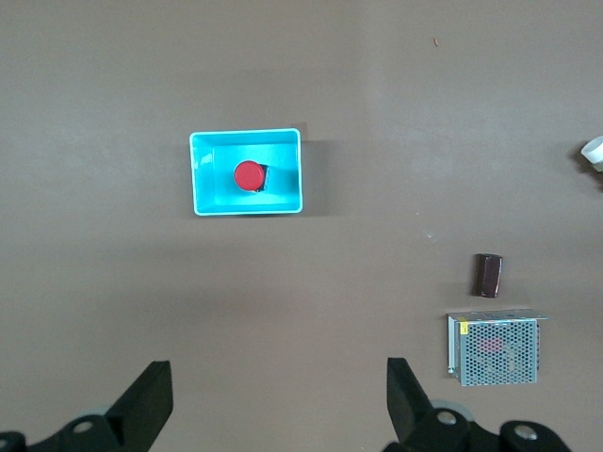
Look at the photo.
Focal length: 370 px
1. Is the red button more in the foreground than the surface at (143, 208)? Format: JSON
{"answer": true}
